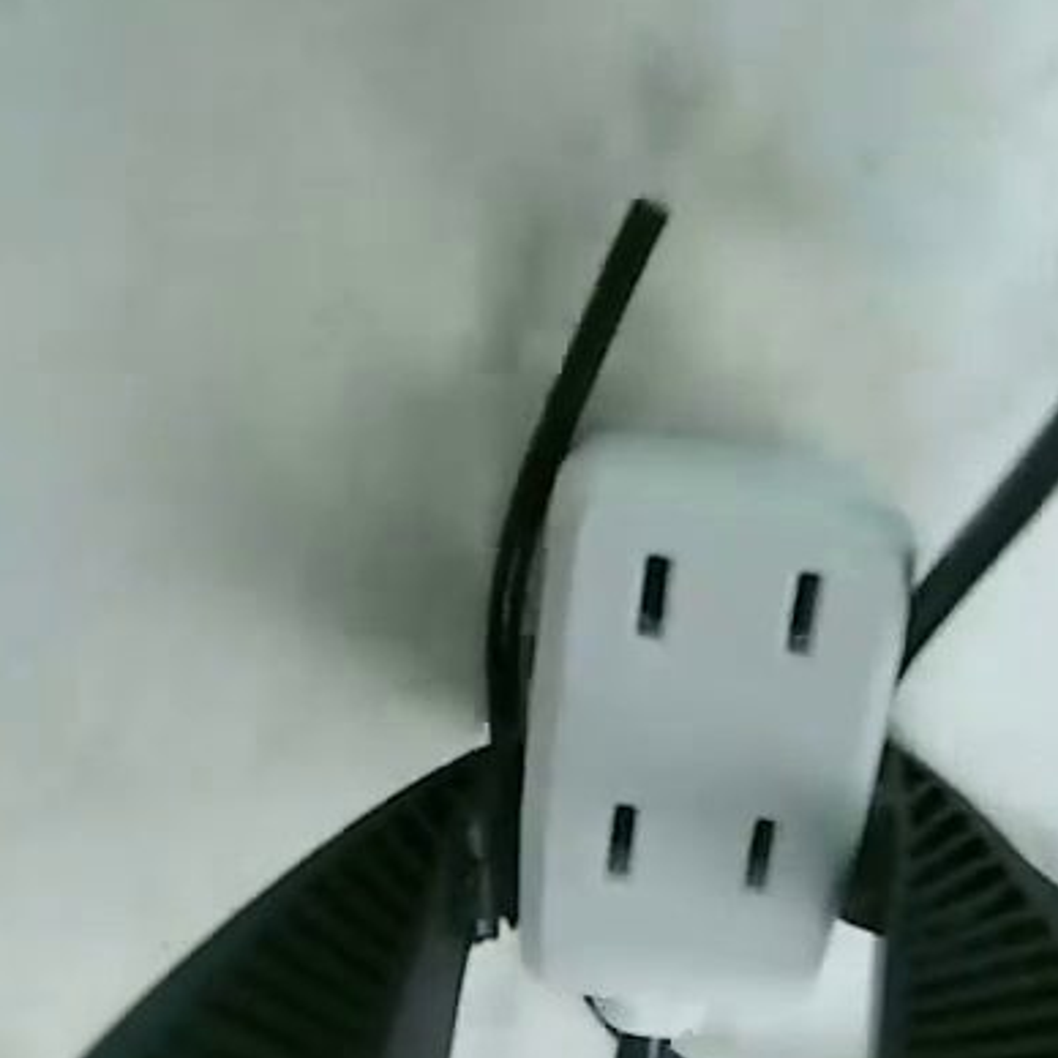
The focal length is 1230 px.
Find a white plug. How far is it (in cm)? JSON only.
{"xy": [723, 606], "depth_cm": 10.4}
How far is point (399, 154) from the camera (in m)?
0.11
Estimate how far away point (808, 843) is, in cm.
11.3
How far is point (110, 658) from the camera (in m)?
0.12
